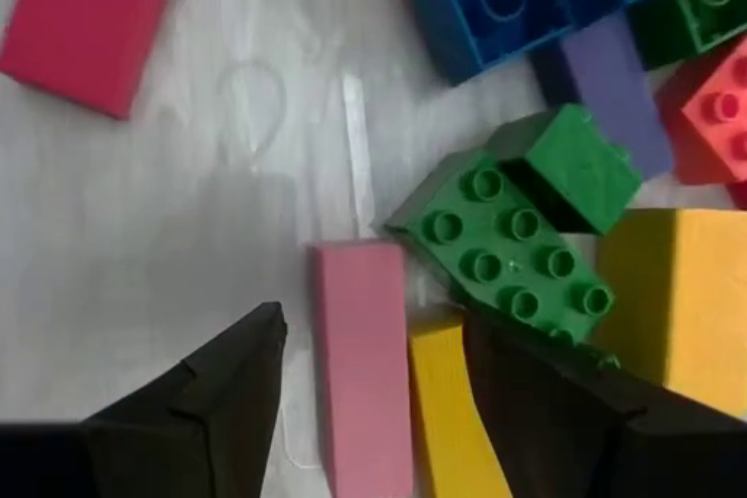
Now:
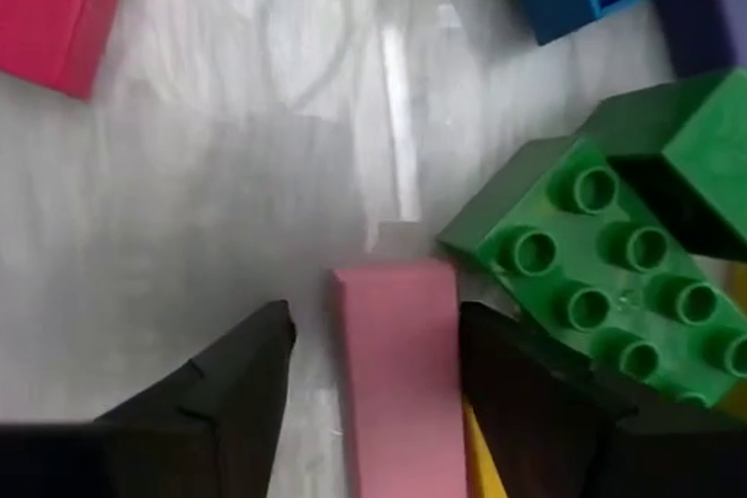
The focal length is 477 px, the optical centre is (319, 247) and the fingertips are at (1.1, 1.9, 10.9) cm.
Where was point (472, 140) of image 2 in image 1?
[408, 153]
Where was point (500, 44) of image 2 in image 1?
[425, 86]
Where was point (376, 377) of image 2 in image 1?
[344, 322]
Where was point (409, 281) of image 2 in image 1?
[367, 253]
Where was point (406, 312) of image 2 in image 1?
[364, 271]
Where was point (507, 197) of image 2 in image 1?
[431, 191]
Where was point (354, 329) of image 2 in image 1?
[328, 288]
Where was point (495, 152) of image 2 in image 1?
[426, 161]
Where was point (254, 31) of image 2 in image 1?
[251, 74]
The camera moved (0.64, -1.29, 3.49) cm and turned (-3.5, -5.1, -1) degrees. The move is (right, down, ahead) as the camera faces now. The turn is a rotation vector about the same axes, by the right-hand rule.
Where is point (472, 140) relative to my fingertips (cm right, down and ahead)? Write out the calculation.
Same point in image 1: (408, 153)
Lens distortion: small
With the camera's turn undone = (408, 153) rotated by (3.5, 5.1, 1) degrees = (456, 122)
Parallax in y = 122 - 140 = -18 px
Pixels from centre = 122 - 247 = -125 px
Depth = (focal length × move down - pixels from centre × move ahead) / parallax = (477 × (-1.29) - (-125) × 3.49) / (-18) = (-615.33 - (-436.25)) / (-18) = -179.08 / (-18) = 9.9 cm
Right of the camera = (x - centre x) × depth / focal length = (472 - 319) × 9.9 / 477 = 3.2 cm
Down from the camera = (y - centre y) × depth / focal length = (140 - 247) × 9.9 / 477 = -2.2 cm
From the fingertips = (right, down, depth) - fingertips = (3.2, -2.2, 9.9) - (1.1, 1.9, 10.9) = (2.1, -4.1, -1.0) cm
If I closed now, would that point be between the fingertips? no
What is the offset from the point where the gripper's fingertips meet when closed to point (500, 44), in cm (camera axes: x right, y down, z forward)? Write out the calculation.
Same point in image 1: (425, 86)
Lens distortion: small
With the camera's turn undone = (425, 86) rotated by (3.5, 5.1, 1) degrees = (477, 51)
Parallax in x = 477 - 500 = -23 px
Pixels from centre = 477 - 319 = 158 px
Depth = (focal length × move right - pixels from centre × move ahead) / parallax = (477 × 0.64 - 158 × 3.49) / (-23) = (305.28 - 551.42) / (-23) = -246.14 / (-23) = 10.7 cm
Right of the camera = (x - centre x) × depth / focal length = (500 - 319) × 10.7 / 477 = 4.1 cm
Down from the camera = (y - centre y) × depth / focal length = (44 - 247) × 10.7 / 477 = -4.6 cm
From the fingertips = (right, down, depth) - fingertips = (4.1, -4.6, 10.7) - (1.1, 1.9, 10.9) = (3.0, -6.5, -0.2) cm
If I closed now, would that point be between the fingertips? no
